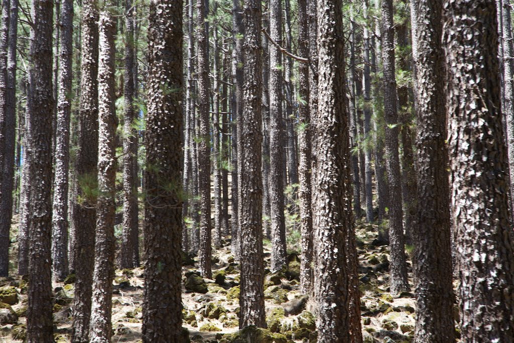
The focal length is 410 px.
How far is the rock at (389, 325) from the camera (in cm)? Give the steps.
Edge pixels: (381, 323), (398, 327)
Real span ≈ 34.8 cm
Span in pixels = √((398 − 381)² + (327 − 323)²) = 17 px
Depth = focal length × real span ÷ span in pixels = 410 × 34.8 ÷ 17 = 839.3 cm
